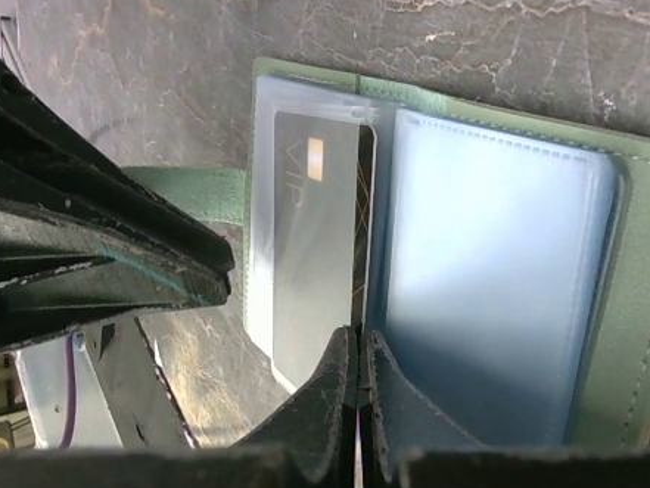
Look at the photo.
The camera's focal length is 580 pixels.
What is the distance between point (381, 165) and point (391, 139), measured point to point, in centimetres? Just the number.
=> 0.7
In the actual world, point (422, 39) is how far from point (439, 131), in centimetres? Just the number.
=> 2.9
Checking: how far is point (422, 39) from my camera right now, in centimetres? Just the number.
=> 13.9
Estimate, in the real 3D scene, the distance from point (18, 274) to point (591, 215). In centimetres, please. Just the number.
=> 15.0
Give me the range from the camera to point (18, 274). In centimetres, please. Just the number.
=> 16.7
